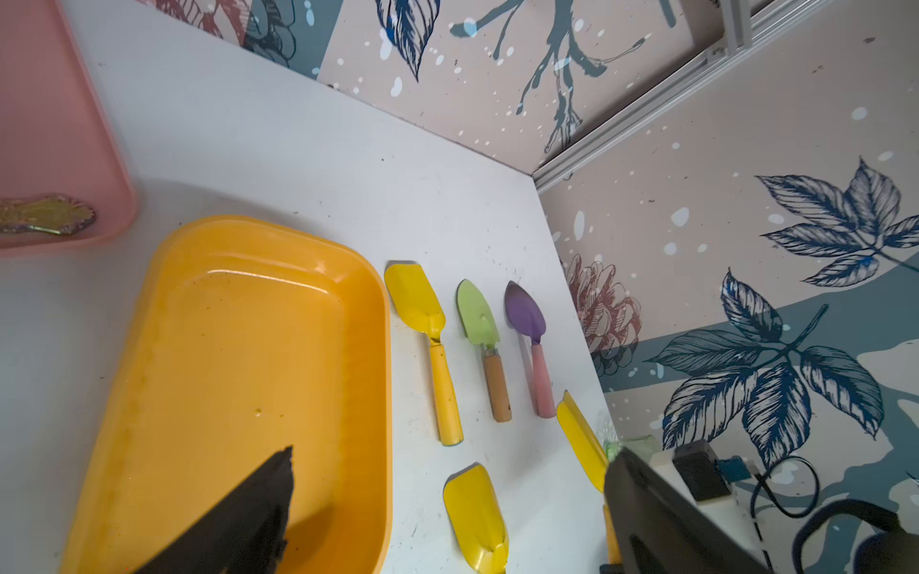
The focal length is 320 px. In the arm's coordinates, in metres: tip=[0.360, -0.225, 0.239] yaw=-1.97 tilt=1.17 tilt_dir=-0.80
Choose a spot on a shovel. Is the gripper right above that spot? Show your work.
Shovel: at (413, 295)
Where the gripper would land: (247, 478)
Error right in the image ≈ 0.116 m
Error up in the image ≈ 0.174 m
Image right, in the arm's axes = (cos(yaw), sin(yaw)) = (cos(-1.97), sin(-1.97)) = (-0.389, -0.921)
Image up, in the arm's axes = (-sin(yaw), cos(yaw)) = (0.921, -0.389)
Move = error right * image right + error up * image up = 0.116 * (-0.389, -0.921) + 0.174 * (0.921, -0.389) = (0.115, -0.175) m
Target = tip + move = (0.360, -0.225) + (0.115, -0.175) = (0.475, -0.400) m
Length of the move = sqrt(0.115^2 + (-0.175)^2) = 0.209 m
Lined up (within 0.02 m)? 0.209 >= 0.02, so no
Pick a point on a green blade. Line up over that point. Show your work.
Green blade: at (474, 307)
Where the gripper would land: (247, 478)
Error right in the image ≈ 0.231 m
Error up in the image ≈ 0.202 m
Image right, in the arm's axes = (cos(yaw), sin(yaw)) = (cos(-1.97), sin(-1.97)) = (-0.389, -0.921)
Image up, in the arm's axes = (-sin(yaw), cos(yaw)) = (0.921, -0.389)
Move = error right * image right + error up * image up = 0.231 * (-0.389, -0.921) + 0.202 * (0.921, -0.389) = (0.096, -0.291) m
Target = tip + move = (0.360, -0.225) + (0.096, -0.291) = (0.456, -0.516) m
Length of the move = sqrt(0.096^2 + (-0.291)^2) = 0.306 m
Already lined up (within 0.02 m)? 0.306 >= 0.02, so no
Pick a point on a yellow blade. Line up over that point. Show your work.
Yellow blade: at (470, 501)
Where the gripper would land: (247, 478)
Error right in the image ≈ 0.219 m
Error up in the image ≈ -0.018 m
Image right, in the arm's axes = (cos(yaw), sin(yaw)) = (cos(-1.97), sin(-1.97)) = (-0.389, -0.921)
Image up, in the arm's axes = (-sin(yaw), cos(yaw)) = (0.921, -0.389)
Move = error right * image right + error up * image up = 0.219 * (-0.389, -0.921) + (-0.018) * (0.921, -0.389) = (-0.102, -0.195) m
Target = tip + move = (0.360, -0.225) + (-0.102, -0.195) = (0.258, -0.420) m
Length of the move = sqrt((-0.102)^2 + (-0.195)^2) = 0.220 m
Already lined up (within 0.02 m)? 0.220 >= 0.02, so no
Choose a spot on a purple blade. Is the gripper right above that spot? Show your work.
Purple blade: at (524, 315)
Where the gripper would land: (247, 478)
Error right in the image ≈ 0.337 m
Error up in the image ≈ 0.218 m
Image right, in the arm's axes = (cos(yaw), sin(yaw)) = (cos(-1.97), sin(-1.97)) = (-0.389, -0.921)
Image up, in the arm's axes = (-sin(yaw), cos(yaw)) = (0.921, -0.389)
Move = error right * image right + error up * image up = 0.337 * (-0.389, -0.921) + 0.218 * (0.921, -0.389) = (0.070, -0.395) m
Target = tip + move = (0.360, -0.225) + (0.070, -0.395) = (0.430, -0.620) m
Length of the move = sqrt(0.070^2 + (-0.395)^2) = 0.401 m
Lined up (within 0.02 m)? 0.401 >= 0.02, so no
